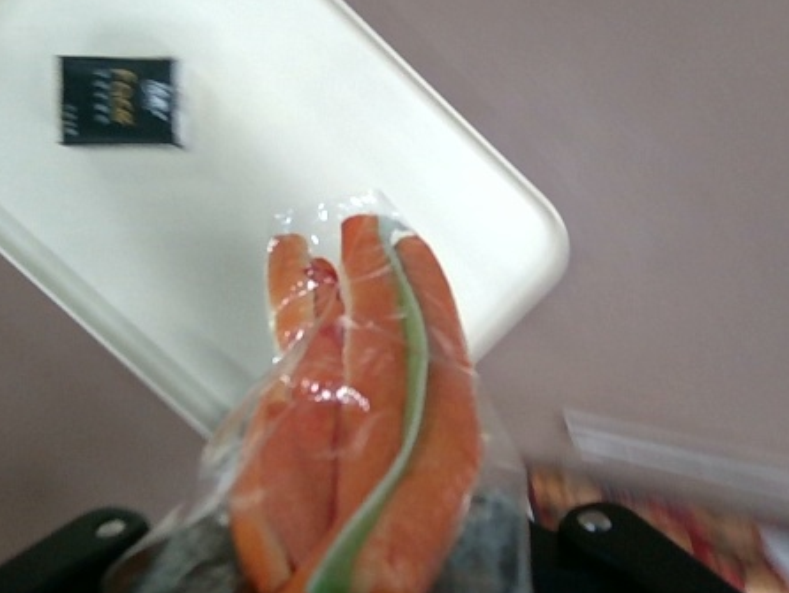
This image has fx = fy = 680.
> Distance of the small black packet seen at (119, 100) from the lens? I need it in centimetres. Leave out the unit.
41
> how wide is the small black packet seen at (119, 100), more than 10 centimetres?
No
